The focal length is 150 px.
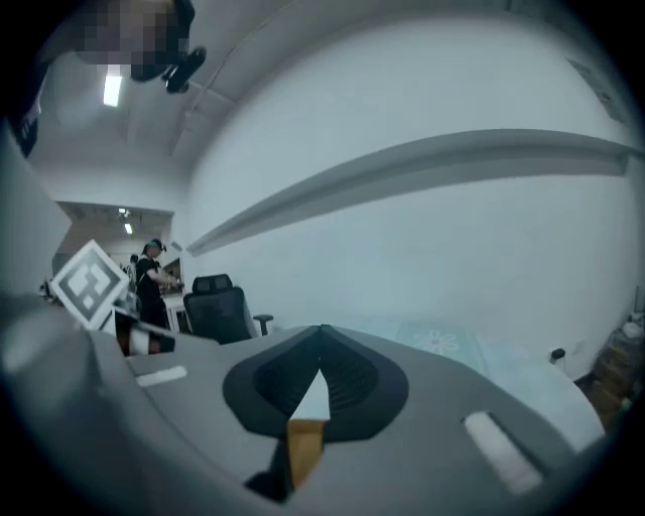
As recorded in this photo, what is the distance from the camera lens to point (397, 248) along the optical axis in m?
0.667

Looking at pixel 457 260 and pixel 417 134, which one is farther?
pixel 457 260

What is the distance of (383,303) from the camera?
696mm

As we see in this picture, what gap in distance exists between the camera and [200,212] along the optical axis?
157.9 cm

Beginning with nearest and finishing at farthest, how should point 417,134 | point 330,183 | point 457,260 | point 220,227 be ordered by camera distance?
point 417,134 < point 457,260 < point 330,183 < point 220,227

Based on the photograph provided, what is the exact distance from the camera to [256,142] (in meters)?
0.972

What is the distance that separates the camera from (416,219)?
0.620 metres

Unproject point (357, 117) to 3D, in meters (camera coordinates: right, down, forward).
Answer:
(0.165, -0.669, 0.581)

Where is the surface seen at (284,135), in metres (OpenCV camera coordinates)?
(-0.248, -0.771, 0.818)

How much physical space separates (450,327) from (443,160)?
0.722 m

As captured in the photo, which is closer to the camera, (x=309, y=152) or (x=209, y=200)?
(x=309, y=152)

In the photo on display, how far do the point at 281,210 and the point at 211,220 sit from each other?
3.068 ft

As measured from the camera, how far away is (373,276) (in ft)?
2.380

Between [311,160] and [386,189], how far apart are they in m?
0.407

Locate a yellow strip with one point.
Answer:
[303,447]

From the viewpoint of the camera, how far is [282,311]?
1044mm

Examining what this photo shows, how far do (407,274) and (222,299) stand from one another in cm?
136.3

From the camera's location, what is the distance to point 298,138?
759mm
